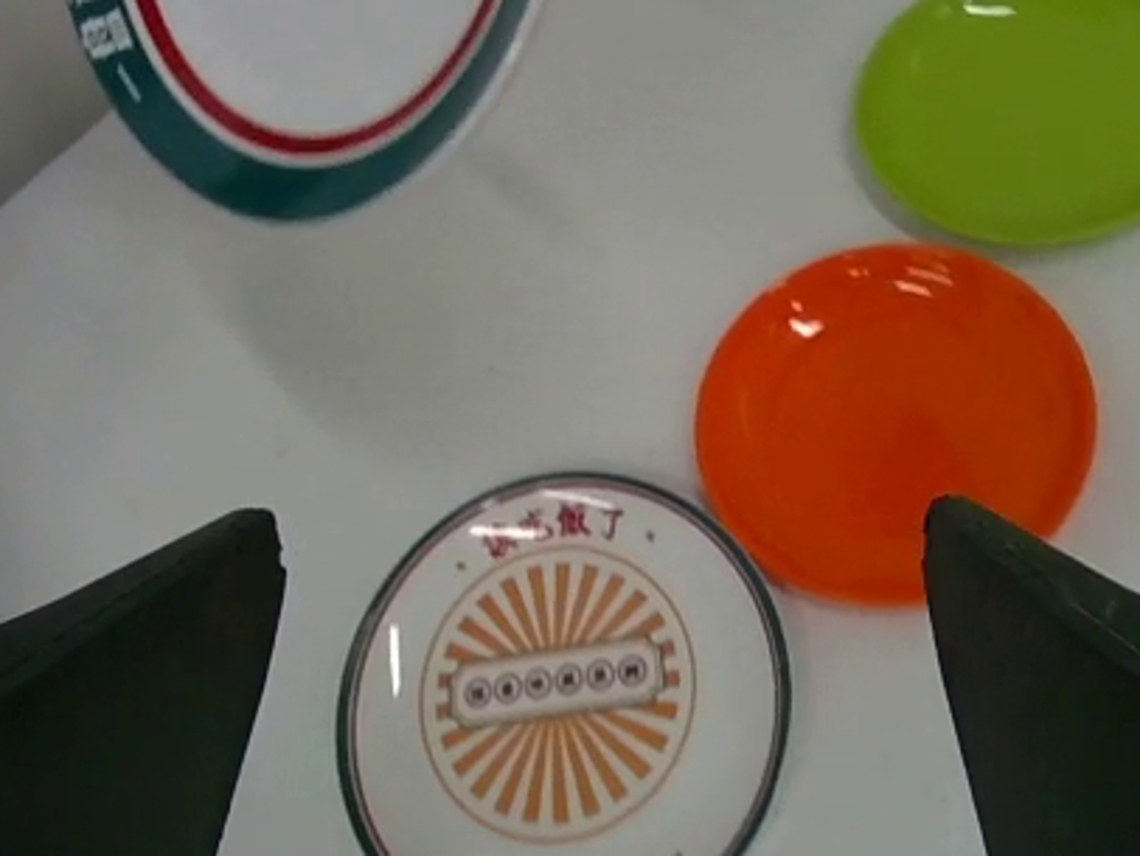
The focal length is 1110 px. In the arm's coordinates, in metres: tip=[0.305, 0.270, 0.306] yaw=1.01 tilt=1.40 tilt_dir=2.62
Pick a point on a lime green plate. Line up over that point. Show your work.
Lime green plate: at (1043, 96)
Where the gripper would land: (833, 822)
Gap right in the image ≈ 0.120 m
Gap up in the image ≈ 0.284 m
Image right, in the arm's axes = (cos(yaw), sin(yaw)) = (cos(1.01), sin(1.01)) = (0.532, 0.847)
Image up, in the arm's axes = (-sin(yaw), cos(yaw)) = (-0.847, 0.532)
Move = gap right × image right + gap up × image up = 0.120 × (0.532, 0.847) + 0.284 × (-0.847, 0.532) = (-0.177, 0.253) m
Target = tip + move = (0.305, 0.270) + (-0.177, 0.253) = (0.128, 0.523) m
Length of the move = √((-0.177)² + 0.253²) = 0.309 m
Lined up before the move (within 0.02 m)? 0.309 ≥ 0.02, so no
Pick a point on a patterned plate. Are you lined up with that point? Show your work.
Patterned plate: at (568, 677)
Where the gripper would land: (833, 822)
Gap right in the image ≈ -0.096 m
Gap up in the image ≈ 0.057 m
Image right, in the arm's axes = (cos(yaw), sin(yaw)) = (cos(1.01), sin(1.01)) = (0.532, 0.847)
Image up, in the arm's axes = (-sin(yaw), cos(yaw)) = (-0.847, 0.532)
Move = gap right × image right + gap up × image up = -0.096 × (0.532, 0.847) + 0.057 × (-0.847, 0.532) = (-0.099, -0.051) m
Target = tip + move = (0.305, 0.270) + (-0.099, -0.051) = (0.206, 0.219) m
Length of the move = √((-0.099)² + (-0.051)²) = 0.111 m
Lined up (within 0.02 m)? 0.111 ≥ 0.02, so no
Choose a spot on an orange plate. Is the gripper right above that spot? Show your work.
Orange plate: at (894, 377)
Where the gripper would land: (833, 822)
Gap right in the image ≈ 0.041 m
Gap up in the image ≈ 0.162 m
Image right, in the arm's axes = (cos(yaw), sin(yaw)) = (cos(1.01), sin(1.01)) = (0.532, 0.847)
Image up, in the arm's axes = (-sin(yaw), cos(yaw)) = (-0.847, 0.532)
Move = gap right × image right + gap up × image up = 0.041 × (0.532, 0.847) + 0.162 × (-0.847, 0.532) = (-0.115, 0.121) m
Target = tip + move = (0.305, 0.270) + (-0.115, 0.121) = (0.190, 0.391) m
Length of the move = √((-0.115)² + 0.121²) = 0.167 m
Lined up (within 0.02 m)? 0.167 ≥ 0.02, so no
